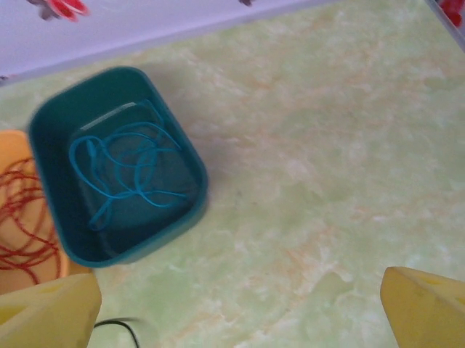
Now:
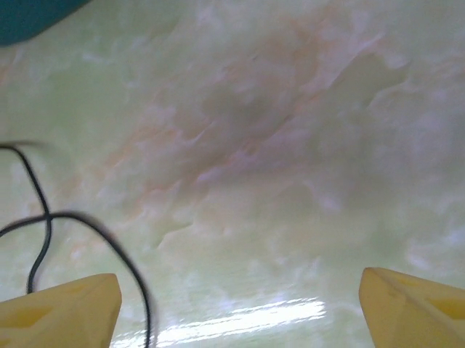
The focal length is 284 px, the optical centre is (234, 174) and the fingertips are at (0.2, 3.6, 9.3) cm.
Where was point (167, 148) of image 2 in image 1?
[215, 328]
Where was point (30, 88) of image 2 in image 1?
[137, 284]
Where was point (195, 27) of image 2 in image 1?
[233, 252]
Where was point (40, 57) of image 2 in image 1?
[145, 267]
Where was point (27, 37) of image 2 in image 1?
[140, 257]
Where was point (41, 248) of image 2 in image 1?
out of view
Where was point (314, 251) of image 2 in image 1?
out of view
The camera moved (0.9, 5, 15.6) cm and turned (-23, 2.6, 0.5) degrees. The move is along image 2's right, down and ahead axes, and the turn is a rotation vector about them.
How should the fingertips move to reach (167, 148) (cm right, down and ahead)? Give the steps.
Same point in image 1: (215, 328)
Lens distortion: small
Without the rotation = (215, 328) rotated by (23, -2.6, -0.5) degrees = (206, 202)
Parallax in y = 202 − 148 = 54 px
Pixels from centre = 202 − 174 = 28 px
Depth = (focal length × move down − pixels from centre × move ahead) ÷ parallax = (284 × 5 − 28 × 15.6) ÷ 54 = (1420 − 436.8) ÷ 54 = 983.2 ÷ 54 = 18.2 cm
Right of the camera = (x − centre x) × depth ÷ focal length = (167 − 234) × 18.2 ÷ 284 = -4.3 cm
Down from the camera = (y − centre y) × depth ÷ focal length = (148 − 174) × 18.2 ÷ 284 = -1.7 cm
From the fingertips = (right, down, depth) − fingertips = (-4.3, -1.7, 18.2) − (0.2, 3.6, 9.3) = (-4.5, -5.3, 8.9) cm
Between the fingers? no
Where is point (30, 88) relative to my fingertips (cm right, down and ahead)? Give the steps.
Same point in image 1: (137, 284)
Lens distortion: small
Without the rotation = (137, 284) rotated by (23, -2.6, -0.5) degrees = (130, 166)
Parallax in x = 130 − 30 = 100 px
Pixels from centre = 130 − 234 = -104 px
Depth = (focal length × move right − pixels from centre × move ahead) ÷ parallax = (284 × 0.9 − (-104) × 15.6) ÷ 100 = (255.6 − (-1622.4)) ÷ 100 = 1878 ÷ 100 = 18.8 cm
Right of the camera ≈ -13.7 cm
Down from the camera ≈ -5.8 cm
From the fingertips = (right, down, depth) − fingertips = (-13.7, -5.8, 18.8) − (0.2, 3.6, 9.3) = (-13.9, -9.4, 9.5) cm
Between the fingers? no
